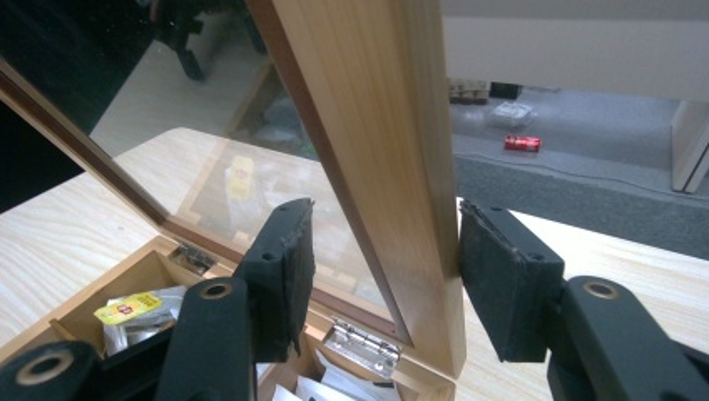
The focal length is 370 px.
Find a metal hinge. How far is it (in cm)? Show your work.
Location: (350, 341)
Edges: (330, 333), (394, 364)
Span in the image = √((394 - 330)² + (364 - 333)²) = 71 px
Real span ≈ 3.7 cm
Depth = focal length × real span / span in the image = 370 × 3.7 / 71 = 19.3 cm
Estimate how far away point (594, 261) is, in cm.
29.7
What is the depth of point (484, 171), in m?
1.474
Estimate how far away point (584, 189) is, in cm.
131.7
